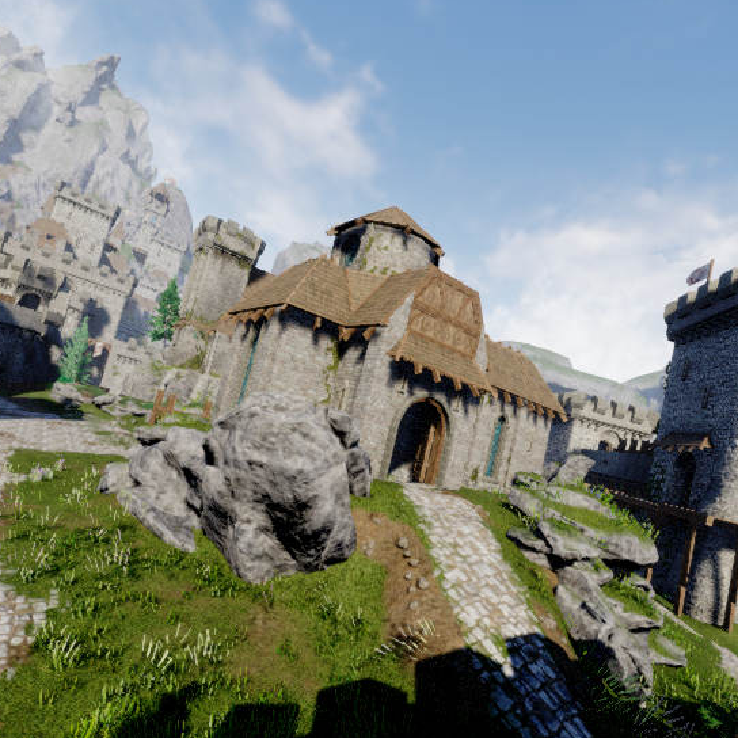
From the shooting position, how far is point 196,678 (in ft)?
28.4

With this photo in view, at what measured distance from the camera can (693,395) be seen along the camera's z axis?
34032 mm

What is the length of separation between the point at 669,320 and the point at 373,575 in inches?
1516

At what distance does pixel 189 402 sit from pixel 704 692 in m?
49.3

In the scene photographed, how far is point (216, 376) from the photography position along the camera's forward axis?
180 feet

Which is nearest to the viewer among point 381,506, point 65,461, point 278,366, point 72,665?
point 72,665

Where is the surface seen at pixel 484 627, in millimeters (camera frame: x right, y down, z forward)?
(2778, 6247, 10392)

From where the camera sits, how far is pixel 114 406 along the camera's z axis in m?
43.9

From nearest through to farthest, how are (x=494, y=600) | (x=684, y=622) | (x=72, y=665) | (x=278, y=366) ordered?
(x=72, y=665) < (x=494, y=600) < (x=278, y=366) < (x=684, y=622)

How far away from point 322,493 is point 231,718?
16.9 feet

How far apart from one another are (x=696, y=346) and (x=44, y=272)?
75.6 m

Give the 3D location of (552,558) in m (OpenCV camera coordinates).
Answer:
(6.16, 6.40, 14.72)

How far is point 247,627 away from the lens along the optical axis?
1060cm

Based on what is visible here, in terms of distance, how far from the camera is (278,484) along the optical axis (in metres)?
11.6

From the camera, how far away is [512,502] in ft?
59.2

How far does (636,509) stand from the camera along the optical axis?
121 ft

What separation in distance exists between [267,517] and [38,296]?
66.1 m

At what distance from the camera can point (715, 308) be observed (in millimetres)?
33335

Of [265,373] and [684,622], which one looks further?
[684,622]

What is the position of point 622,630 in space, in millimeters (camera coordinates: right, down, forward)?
(7309, 7591, 12684)

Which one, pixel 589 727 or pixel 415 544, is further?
pixel 415 544

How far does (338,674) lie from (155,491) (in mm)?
10109
